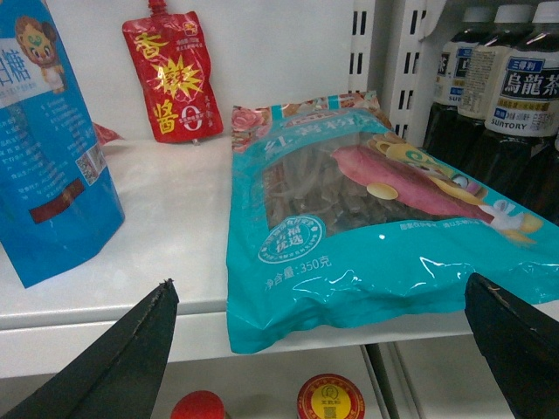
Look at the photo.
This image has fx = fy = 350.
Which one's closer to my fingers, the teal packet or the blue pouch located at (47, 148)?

teal packet

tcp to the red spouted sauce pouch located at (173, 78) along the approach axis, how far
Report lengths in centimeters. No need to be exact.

39

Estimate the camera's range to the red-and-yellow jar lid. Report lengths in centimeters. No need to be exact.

35

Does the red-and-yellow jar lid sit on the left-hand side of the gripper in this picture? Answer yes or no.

no

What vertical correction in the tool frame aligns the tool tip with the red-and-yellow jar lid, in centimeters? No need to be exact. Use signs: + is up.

-26

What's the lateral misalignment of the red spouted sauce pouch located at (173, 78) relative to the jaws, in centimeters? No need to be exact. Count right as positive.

-15

